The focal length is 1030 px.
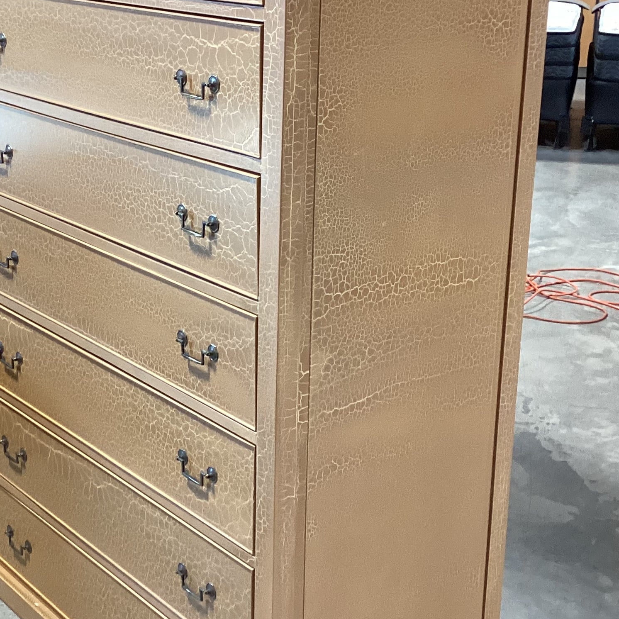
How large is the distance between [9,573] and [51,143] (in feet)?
3.45

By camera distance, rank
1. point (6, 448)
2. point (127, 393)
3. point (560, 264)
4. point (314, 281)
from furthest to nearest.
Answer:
point (560, 264) → point (6, 448) → point (127, 393) → point (314, 281)

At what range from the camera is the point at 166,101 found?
1.54 metres

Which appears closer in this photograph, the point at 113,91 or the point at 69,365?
the point at 113,91

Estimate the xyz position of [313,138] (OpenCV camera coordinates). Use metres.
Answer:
(0.01, -0.23, 1.38)

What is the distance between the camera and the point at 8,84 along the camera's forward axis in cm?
190

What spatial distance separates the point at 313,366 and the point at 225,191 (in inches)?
11.2

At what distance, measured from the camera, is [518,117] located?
1.64 m

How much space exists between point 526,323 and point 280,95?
2.81 meters

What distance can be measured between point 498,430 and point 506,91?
0.60m

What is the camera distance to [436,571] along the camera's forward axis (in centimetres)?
185

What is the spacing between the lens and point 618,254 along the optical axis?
4.78 m

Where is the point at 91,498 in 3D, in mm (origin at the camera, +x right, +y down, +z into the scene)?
(-419, 362, 1984)

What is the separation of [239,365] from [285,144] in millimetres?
358

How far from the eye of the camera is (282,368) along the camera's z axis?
1473mm

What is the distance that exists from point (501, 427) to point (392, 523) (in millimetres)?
270

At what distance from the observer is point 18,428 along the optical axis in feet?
7.10

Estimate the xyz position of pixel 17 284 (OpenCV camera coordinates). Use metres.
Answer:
(-0.58, -0.05, 2.04)

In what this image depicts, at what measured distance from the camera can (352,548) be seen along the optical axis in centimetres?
169

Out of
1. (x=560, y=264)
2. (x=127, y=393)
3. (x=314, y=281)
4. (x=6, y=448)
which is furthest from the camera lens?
(x=560, y=264)

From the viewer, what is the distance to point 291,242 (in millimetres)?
1408

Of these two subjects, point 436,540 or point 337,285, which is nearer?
point 337,285

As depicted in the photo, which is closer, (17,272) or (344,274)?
(344,274)
